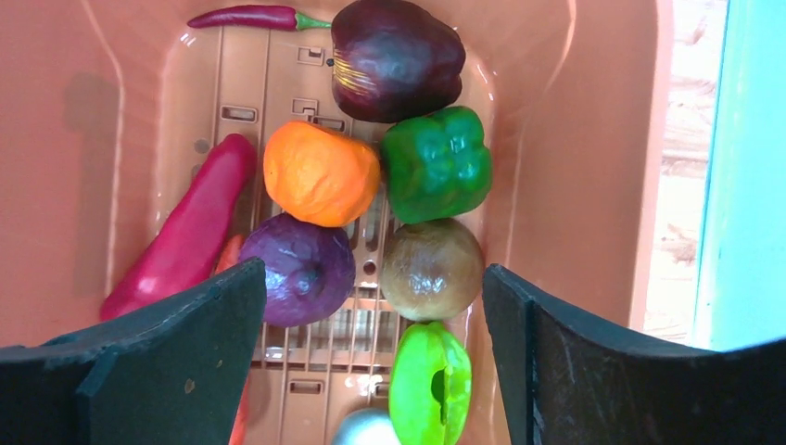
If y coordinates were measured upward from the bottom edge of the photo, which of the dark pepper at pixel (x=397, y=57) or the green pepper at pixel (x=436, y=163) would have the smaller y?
the green pepper

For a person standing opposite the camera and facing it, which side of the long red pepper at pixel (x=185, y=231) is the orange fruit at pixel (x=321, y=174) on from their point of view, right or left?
left

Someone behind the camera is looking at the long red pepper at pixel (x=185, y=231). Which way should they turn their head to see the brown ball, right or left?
right

